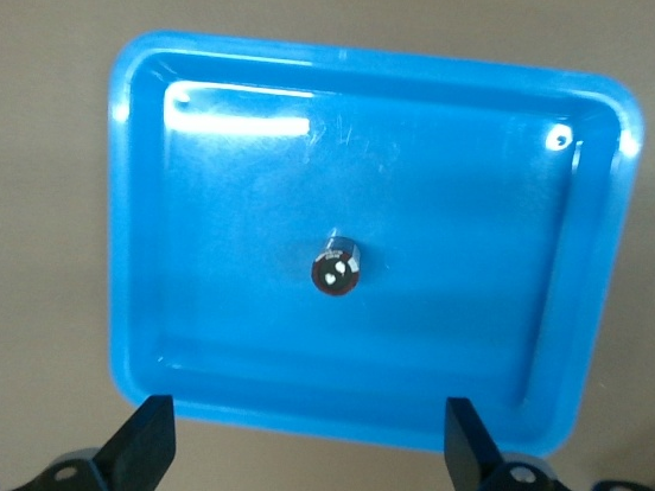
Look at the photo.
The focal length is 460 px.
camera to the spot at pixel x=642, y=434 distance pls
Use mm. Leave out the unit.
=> 345
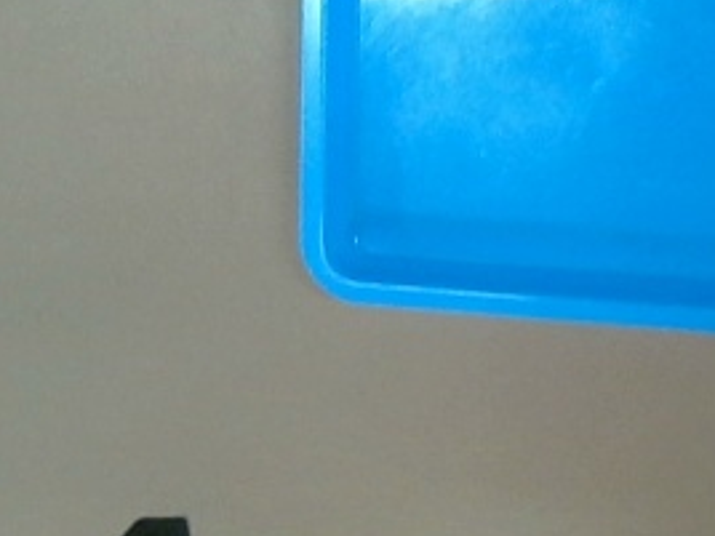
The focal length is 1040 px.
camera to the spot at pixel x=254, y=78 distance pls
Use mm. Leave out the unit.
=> 629
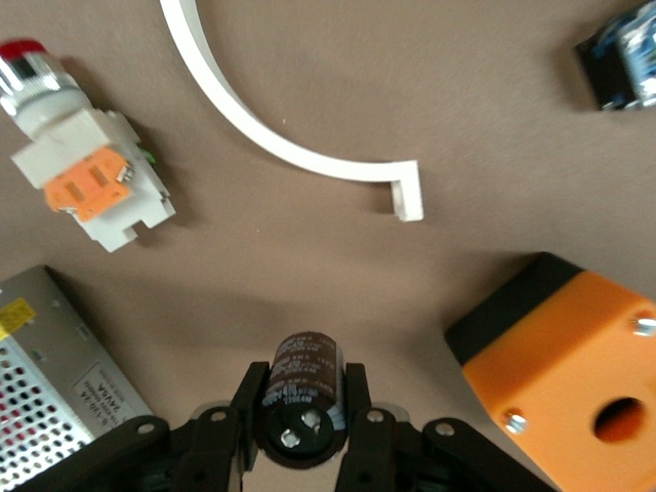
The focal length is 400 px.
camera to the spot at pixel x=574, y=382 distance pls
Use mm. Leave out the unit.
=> 143
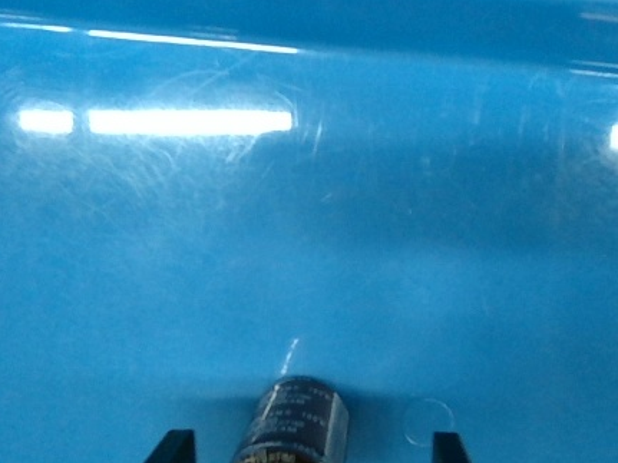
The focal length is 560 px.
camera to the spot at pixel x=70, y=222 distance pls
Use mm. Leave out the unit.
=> 169
